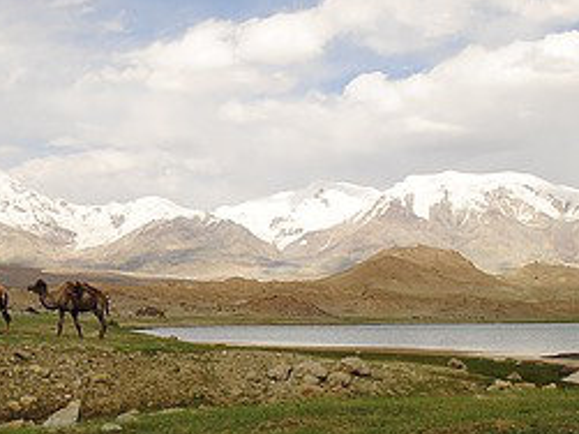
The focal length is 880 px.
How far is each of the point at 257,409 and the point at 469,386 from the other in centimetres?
1780

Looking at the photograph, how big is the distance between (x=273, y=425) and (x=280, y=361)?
1648cm

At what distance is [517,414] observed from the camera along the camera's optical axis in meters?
25.0

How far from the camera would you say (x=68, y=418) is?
86.9 feet

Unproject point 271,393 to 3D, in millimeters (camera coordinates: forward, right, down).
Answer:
(37437, -887, 7339)

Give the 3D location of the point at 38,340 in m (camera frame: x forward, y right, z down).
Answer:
(40.94, -11.95, 5.95)

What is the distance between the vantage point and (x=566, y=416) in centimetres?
2431

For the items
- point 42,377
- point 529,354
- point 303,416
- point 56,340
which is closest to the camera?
point 303,416

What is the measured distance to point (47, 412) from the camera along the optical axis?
3182 cm

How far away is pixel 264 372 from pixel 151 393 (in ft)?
18.7

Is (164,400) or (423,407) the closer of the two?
(423,407)

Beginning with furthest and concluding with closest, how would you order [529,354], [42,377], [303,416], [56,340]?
[529,354]
[56,340]
[42,377]
[303,416]

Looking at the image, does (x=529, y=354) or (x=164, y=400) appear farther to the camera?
(x=529, y=354)

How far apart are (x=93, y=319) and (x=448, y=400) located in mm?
53424

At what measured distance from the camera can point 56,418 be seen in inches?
1054

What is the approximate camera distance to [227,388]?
1482 inches

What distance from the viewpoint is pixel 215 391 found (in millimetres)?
37342

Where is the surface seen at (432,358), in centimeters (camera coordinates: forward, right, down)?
(6338, 933, 965)

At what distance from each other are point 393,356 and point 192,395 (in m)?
28.2

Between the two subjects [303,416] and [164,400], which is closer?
[303,416]

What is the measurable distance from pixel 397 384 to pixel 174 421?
16.7 meters

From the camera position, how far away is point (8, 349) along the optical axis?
36832mm

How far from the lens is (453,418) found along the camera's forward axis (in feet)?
80.3
